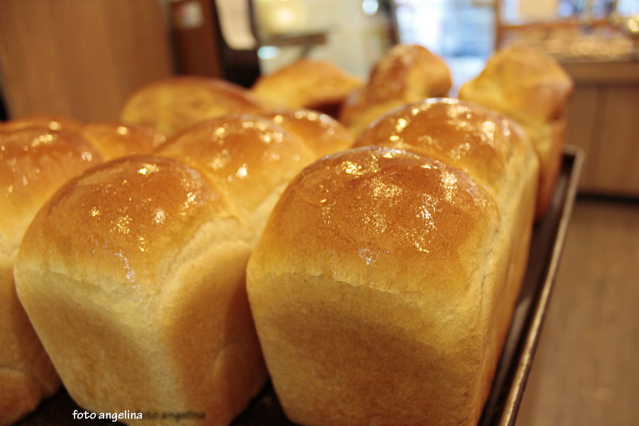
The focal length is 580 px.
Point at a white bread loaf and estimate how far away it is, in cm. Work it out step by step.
Pixel: (158, 271)
Opposite edges: (92, 409), (240, 115)
Size in pixels = sqrt((240 - 92)^2 + (409 - 115)^2) = 329 px
Physical size ≈ 16.0 cm
Distance = focal length * physical size / size in pixels = 580 * 16.0 / 329 = 28.2 cm
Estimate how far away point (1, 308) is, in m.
0.297
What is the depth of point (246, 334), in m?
0.310
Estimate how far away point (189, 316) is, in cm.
27.4
